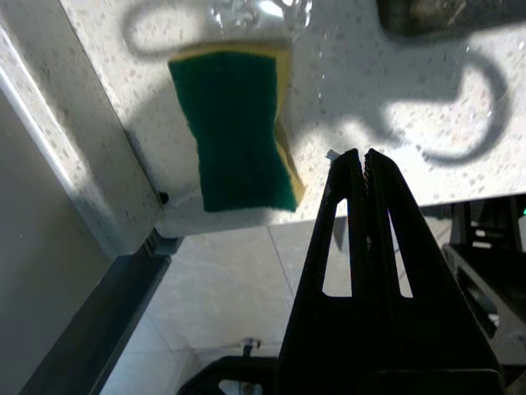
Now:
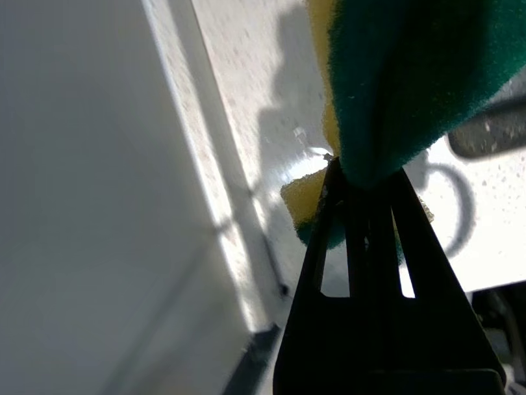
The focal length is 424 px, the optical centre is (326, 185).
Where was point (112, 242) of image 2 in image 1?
out of view
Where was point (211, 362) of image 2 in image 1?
[20, 325]
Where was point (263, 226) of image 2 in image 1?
[123, 120]
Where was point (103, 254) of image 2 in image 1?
out of view
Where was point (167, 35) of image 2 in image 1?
out of view
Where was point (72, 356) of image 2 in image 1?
out of view
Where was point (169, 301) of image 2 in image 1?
out of view
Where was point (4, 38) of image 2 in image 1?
out of view
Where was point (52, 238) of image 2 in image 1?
out of view
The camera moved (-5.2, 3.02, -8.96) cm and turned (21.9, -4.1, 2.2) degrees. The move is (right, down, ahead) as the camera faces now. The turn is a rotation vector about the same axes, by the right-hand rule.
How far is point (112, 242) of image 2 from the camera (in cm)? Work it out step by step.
In image 1: out of view, so can't triangulate
Depth by eye: about 19.4 cm
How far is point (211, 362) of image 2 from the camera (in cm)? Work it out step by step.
In image 1: (20, 325)
Lens distortion: small
Without the rotation = (20, 325) rotated by (-21.9, 4.1, -2.2) degrees = (8, 542)
Parallax in x = 8 - 211 = -203 px
Pixels from centre = 8 - 326 = -318 px
Depth = (focal length * move right - pixels from centre * move ahead) / parallax = (424 * (-5.2) - (-318) * (-8.96)) / (-203) = (-2204.8 - 2849.28) / (-203) = -5054.08 / (-203) = 24.9 cm
